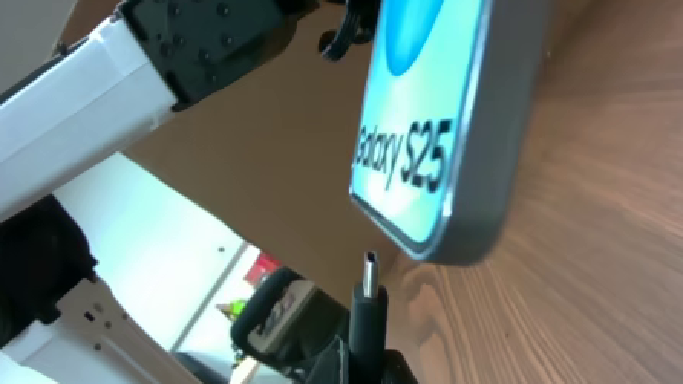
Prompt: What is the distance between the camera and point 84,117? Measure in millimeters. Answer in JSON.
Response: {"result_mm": 270}

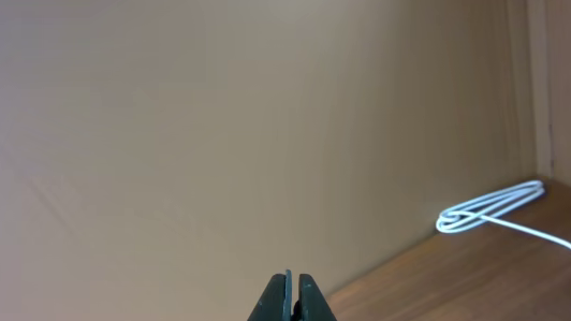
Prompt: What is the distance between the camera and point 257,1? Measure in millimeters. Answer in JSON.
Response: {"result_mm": 443}

